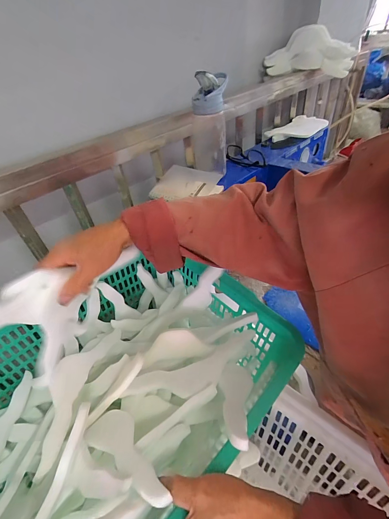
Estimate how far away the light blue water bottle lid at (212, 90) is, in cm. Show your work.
Edge pixels: (204, 71), (204, 115)
True size ≈ 9.3 cm
Size in the image = 115 - 71 = 44 px
Focal length ≈ 250 px
Distance from the camera = focal length · true size / size in the image = 250 · 9.3 / 44 = 52.8 cm
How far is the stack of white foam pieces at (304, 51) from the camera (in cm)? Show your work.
Edge pixels: (264, 58), (353, 61)
True size ≈ 30.2 cm
Size in the image = √((353 - 264)² + (61 - 58)²) = 89 px
Distance from the camera = focal length · true size / size in the image = 250 · 30.2 / 89 = 84.8 cm
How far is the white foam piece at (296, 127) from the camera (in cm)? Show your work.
Edge pixels: (264, 133), (328, 125)
True size ≈ 20.7 cm
Size in the image = √((328 - 264)² + (133 - 125)²) = 64 px
Distance from the camera = focal length · true size / size in the image = 250 · 20.7 / 64 = 80.9 cm
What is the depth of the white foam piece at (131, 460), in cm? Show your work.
Edge pixels: (91, 425), (171, 502)
True size ≈ 15.0 cm
Size in the image = √((171 - 91)² + (502 - 425)²) = 111 px
Distance from the camera = focal length · true size / size in the image = 250 · 15.0 / 111 = 33.8 cm
